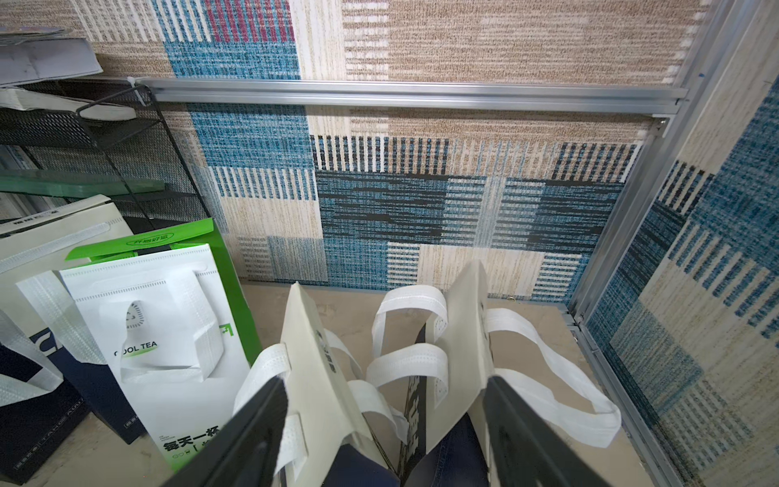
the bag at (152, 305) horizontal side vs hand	left
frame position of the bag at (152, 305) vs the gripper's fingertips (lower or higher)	higher
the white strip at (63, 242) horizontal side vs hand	left
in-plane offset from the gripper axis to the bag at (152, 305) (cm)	left by 24, down by 9
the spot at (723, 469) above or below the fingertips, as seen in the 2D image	below
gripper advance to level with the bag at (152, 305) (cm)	16
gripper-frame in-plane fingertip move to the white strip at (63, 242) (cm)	left by 35, down by 5
